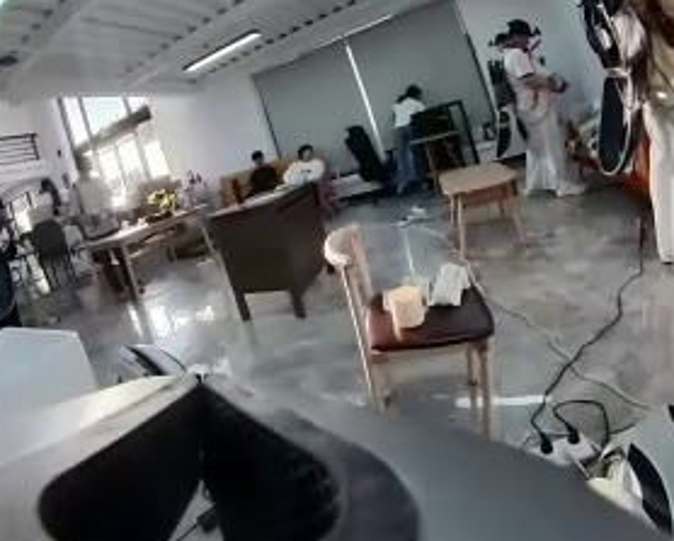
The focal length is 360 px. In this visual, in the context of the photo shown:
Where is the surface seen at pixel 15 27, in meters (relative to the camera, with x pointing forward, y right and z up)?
(1.868, -2.640, 2.063)

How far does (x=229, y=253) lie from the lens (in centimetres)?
229.5

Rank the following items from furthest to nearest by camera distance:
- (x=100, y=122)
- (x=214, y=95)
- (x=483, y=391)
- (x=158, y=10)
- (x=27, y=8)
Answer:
(x=214, y=95), (x=100, y=122), (x=158, y=10), (x=27, y=8), (x=483, y=391)

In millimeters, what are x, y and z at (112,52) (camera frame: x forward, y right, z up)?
(3157, -2443, 2499)

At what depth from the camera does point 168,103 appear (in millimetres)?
3688

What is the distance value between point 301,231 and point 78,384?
1680 millimetres

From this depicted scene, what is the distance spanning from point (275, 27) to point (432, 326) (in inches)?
175.38

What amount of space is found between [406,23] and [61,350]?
16.369ft

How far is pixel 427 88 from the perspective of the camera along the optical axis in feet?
14.777

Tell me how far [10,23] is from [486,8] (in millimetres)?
5276

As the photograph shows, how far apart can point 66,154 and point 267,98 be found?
2.783 meters

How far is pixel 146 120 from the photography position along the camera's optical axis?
11.137ft

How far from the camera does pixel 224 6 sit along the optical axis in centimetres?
332.3

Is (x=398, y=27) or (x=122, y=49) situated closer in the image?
(x=122, y=49)

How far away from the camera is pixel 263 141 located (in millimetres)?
4188

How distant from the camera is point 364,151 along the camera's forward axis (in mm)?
4848

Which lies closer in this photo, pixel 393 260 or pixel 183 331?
pixel 183 331

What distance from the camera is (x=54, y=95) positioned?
2.852 meters

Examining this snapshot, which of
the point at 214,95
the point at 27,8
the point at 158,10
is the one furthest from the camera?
the point at 214,95

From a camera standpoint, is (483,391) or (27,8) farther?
(27,8)

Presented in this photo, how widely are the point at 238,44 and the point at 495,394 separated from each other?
4135 millimetres

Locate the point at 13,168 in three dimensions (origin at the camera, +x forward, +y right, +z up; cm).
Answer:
(277.9, -338.8, 98.6)

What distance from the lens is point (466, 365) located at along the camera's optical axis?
156.9 cm
